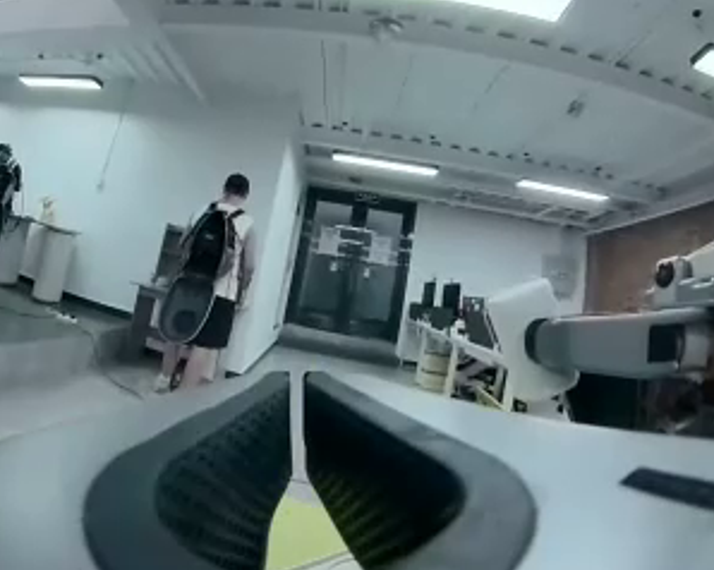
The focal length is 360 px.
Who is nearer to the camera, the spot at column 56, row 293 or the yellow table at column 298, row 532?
yellow table at column 298, row 532
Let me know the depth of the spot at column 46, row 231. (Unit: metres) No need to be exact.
2.8
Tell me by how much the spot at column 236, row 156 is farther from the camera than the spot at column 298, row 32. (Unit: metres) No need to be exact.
1.2
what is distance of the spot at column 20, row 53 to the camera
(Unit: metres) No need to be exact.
2.4
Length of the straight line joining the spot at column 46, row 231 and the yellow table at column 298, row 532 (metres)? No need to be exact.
3.8
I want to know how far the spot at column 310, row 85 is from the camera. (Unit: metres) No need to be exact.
3.1
